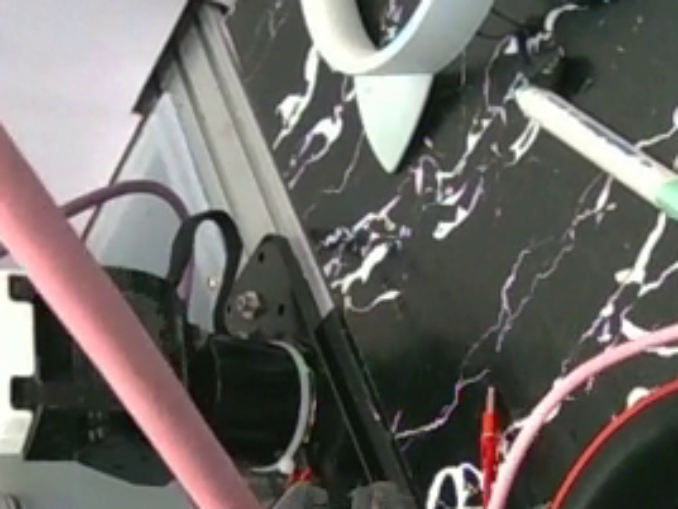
<question>the surface at x=661, y=403 vs the surface at x=408, y=469, which is further away</question>
<answer>the surface at x=408, y=469</answer>
<question>Please report the distance between the lens and the surface at x=112, y=140. [millimetres]</question>
<answer>about 794 mm</answer>
<question>Between the surface at x=603, y=6 and the surface at x=395, y=183, what's closest to the camera?</question>
<answer>the surface at x=603, y=6</answer>
<question>Tell me which of the surface at x=29, y=130 and the surface at x=322, y=251 is more distant from the lens.</question>
<answer>the surface at x=29, y=130</answer>
<question>Distance from the surface at x=408, y=469 to the surface at x=661, y=403 in millimetres?</question>
<answer>about 174 mm</answer>
